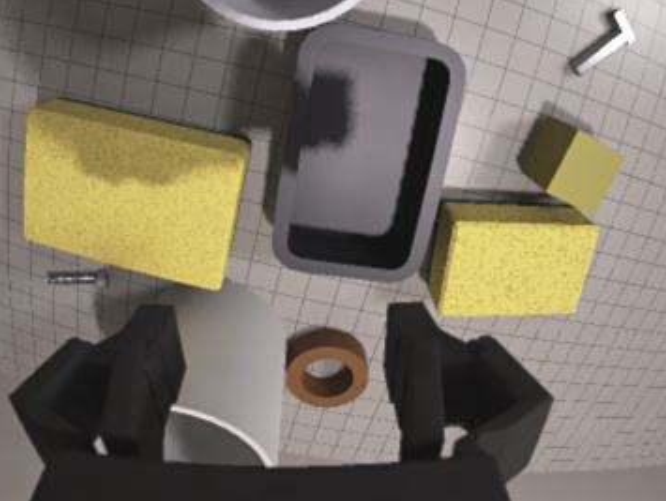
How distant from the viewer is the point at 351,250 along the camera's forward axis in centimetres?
26.5

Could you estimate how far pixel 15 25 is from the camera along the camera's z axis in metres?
0.218

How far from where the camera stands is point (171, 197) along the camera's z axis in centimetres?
23.0

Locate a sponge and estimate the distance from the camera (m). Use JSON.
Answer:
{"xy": [134, 190], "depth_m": 0.227}

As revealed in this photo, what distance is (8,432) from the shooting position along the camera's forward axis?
546 millimetres

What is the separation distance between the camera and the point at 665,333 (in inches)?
13.03

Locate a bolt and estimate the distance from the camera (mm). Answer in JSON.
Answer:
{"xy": [81, 280], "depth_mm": 283}

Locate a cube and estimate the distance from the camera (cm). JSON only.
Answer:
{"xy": [573, 166], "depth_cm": 22.9}

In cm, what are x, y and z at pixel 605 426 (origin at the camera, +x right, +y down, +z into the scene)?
(23.1, 16.0, 37.3)

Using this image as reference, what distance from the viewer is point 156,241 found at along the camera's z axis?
0.240 m

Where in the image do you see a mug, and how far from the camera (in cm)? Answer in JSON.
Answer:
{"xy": [226, 378], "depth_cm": 22.2}

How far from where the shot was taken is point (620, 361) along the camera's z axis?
339mm

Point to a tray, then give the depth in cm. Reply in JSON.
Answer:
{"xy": [366, 152], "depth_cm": 25.6}

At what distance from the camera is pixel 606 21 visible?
0.228 metres

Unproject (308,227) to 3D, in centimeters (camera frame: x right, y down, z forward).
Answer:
(-1.3, -1.2, 27.4)
